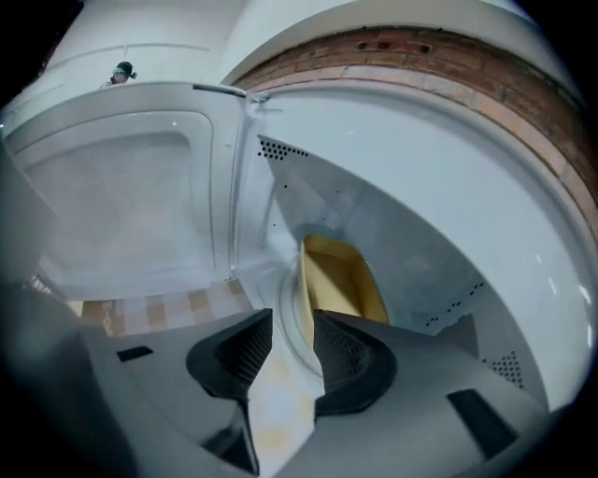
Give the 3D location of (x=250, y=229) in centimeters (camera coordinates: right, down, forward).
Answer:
(-6.1, -1.3, 17.7)

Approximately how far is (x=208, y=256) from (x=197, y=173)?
0.348ft

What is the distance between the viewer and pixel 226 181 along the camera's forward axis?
0.399 feet

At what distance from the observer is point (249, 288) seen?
0.221 m

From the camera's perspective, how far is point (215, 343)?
0.051m

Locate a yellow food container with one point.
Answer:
[341,279]

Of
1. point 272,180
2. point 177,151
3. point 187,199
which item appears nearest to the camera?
point 177,151

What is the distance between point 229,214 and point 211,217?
0.064ft

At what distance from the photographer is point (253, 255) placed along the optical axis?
0.213 meters

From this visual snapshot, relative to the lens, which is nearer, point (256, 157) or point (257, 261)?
point (256, 157)

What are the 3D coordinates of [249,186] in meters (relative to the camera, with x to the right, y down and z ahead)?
(-0.051, -0.055, 0.138)

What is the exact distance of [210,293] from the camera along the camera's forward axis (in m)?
0.199

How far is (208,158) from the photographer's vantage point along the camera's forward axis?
99mm

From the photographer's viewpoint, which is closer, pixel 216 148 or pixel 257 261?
pixel 216 148

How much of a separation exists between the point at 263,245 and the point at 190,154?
150 mm

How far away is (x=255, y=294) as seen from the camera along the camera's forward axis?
218 mm

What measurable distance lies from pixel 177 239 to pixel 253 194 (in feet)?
0.328

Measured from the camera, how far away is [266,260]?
23.8 centimetres
